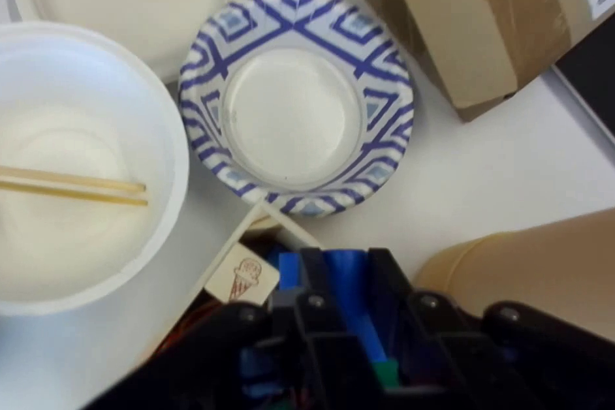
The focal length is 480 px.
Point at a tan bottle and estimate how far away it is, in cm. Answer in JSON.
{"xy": [582, 267], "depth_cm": 19.9}
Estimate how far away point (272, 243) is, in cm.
28.2
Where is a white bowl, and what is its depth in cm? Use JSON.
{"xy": [33, 97], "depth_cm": 28.8}
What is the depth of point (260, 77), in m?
0.34
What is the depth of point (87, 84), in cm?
28.5
